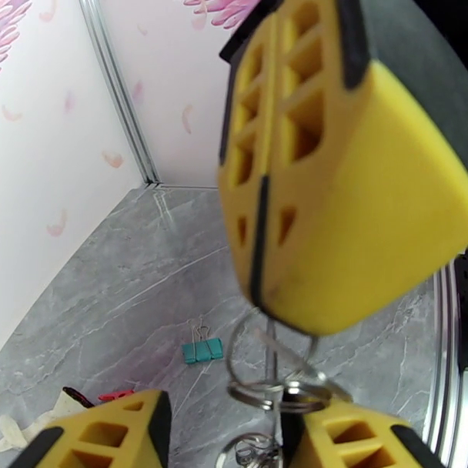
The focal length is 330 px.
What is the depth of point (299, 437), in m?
0.066
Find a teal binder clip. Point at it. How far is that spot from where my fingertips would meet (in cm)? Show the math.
Where the fingertips would meet: at (236, 399), depth ≈ 9.0 cm
Teal binder clip: at (202, 351), depth ≈ 40.8 cm
Ahead = object depth - fingertip depth = 40.8 - 9.0 = 31.8 cm
Right of the fingertips ≈ -3.7 cm
Down from the fingertips ≈ 9.7 cm
Distance = √(ahead² + right² + down²) = √(31.8² + (-3.7)² + 9.7²) = 33.5 cm
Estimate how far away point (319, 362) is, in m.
0.367
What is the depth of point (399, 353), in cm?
34.1
